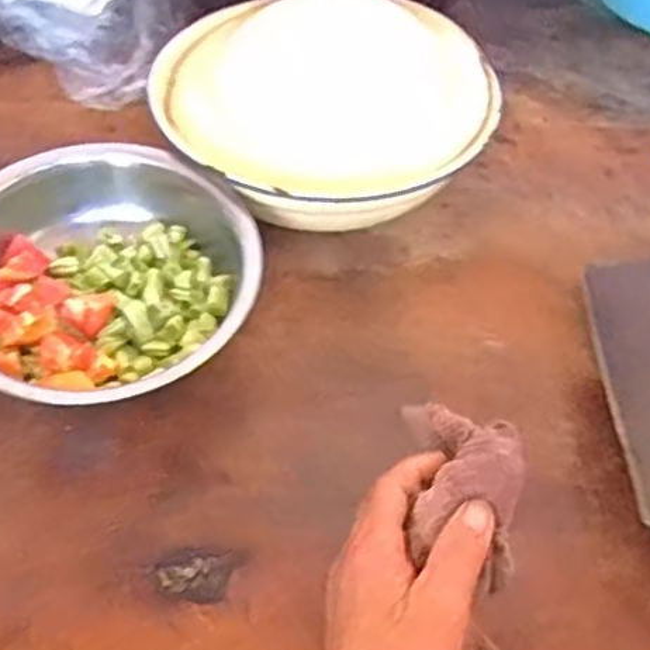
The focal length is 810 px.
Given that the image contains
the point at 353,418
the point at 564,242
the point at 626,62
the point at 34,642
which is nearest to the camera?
the point at 34,642

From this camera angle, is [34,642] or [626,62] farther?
[626,62]

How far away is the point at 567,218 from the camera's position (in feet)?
2.073

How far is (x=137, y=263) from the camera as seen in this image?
1.794 feet

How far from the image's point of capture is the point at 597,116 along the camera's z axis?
0.725 meters

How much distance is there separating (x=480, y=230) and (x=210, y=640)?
0.358 metres

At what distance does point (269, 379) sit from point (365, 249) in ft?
0.443

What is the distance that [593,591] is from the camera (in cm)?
45.5

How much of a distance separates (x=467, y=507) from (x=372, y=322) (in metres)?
0.215

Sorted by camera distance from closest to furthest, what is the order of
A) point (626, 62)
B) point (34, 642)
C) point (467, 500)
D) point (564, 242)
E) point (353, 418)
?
point (467, 500)
point (34, 642)
point (353, 418)
point (564, 242)
point (626, 62)

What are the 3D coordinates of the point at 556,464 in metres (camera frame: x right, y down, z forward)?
(0.142, 0.086, 0.501)

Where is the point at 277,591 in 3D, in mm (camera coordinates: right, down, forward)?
(-26, 148, 444)

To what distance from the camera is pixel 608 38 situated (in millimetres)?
824

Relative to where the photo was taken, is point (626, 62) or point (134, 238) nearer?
point (134, 238)

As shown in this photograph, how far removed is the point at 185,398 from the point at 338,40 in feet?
0.999

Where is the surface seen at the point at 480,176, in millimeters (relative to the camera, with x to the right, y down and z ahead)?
(123, -118, 657)

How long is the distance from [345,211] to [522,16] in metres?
0.429

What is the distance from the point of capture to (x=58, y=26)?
2.339 feet

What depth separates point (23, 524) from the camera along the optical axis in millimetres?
458

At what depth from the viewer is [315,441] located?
502mm

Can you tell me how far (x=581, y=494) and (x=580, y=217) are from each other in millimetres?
236

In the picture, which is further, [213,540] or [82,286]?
[82,286]

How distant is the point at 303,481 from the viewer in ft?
1.583
